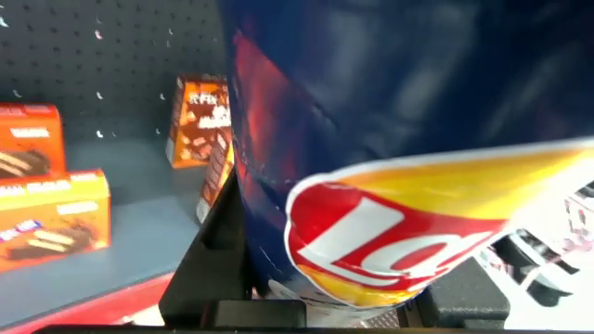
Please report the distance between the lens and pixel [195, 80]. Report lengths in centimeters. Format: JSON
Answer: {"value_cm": 45.0}
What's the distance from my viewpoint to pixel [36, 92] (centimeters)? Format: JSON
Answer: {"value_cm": 41.7}
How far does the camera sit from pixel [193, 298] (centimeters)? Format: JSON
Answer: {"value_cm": 7.1}
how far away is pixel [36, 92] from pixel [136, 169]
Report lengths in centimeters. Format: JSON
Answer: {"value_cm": 16.4}
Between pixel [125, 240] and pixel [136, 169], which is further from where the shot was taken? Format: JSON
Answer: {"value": "pixel [136, 169]"}
